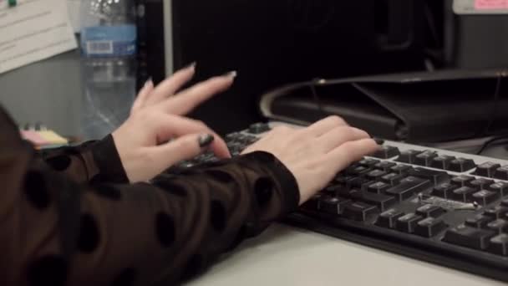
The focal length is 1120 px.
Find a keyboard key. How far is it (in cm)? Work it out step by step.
Pixel: (469, 237)
Endpoints: (444, 235), (493, 236)
Apparent span = sqrt((493 - 444)**2 + (236 - 235)**2) = 49 px
Physical span ~ 3.8 cm
Distance = focal length * physical span / apparent span = 1120 * 3.8 / 49 = 86.9 cm
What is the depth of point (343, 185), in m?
1.012
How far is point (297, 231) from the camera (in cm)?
97.2
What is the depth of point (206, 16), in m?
1.299
